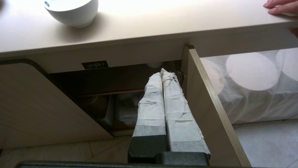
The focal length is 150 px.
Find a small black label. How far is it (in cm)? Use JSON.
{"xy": [95, 64], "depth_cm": 39.0}
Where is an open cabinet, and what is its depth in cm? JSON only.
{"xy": [97, 86], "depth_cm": 73.8}
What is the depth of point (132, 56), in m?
0.38
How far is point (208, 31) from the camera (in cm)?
31.8
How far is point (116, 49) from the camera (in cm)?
35.5
